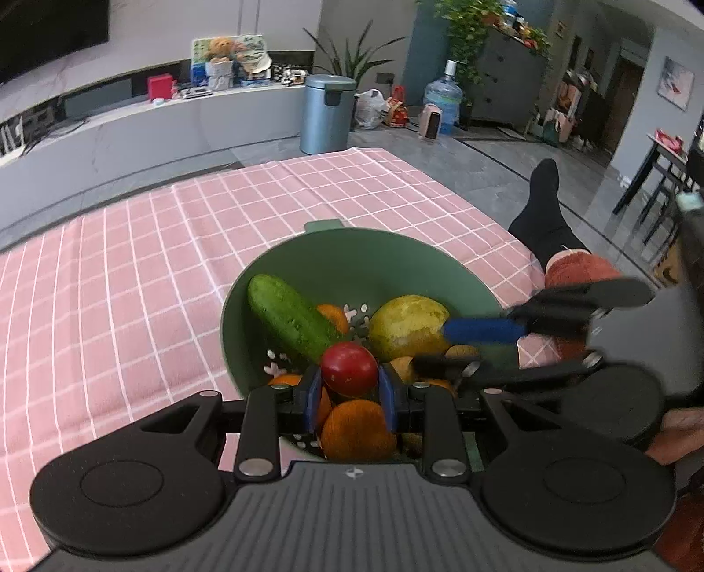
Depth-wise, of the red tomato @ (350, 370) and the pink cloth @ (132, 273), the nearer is the red tomato.
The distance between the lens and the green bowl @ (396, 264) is 11.0 inches.
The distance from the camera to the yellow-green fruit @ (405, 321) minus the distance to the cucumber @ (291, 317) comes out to 1.3 inches.
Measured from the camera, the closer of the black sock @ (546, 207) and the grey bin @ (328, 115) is the black sock.
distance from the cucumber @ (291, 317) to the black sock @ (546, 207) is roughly 17.3 inches
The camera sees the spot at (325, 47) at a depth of 61.3 inches.
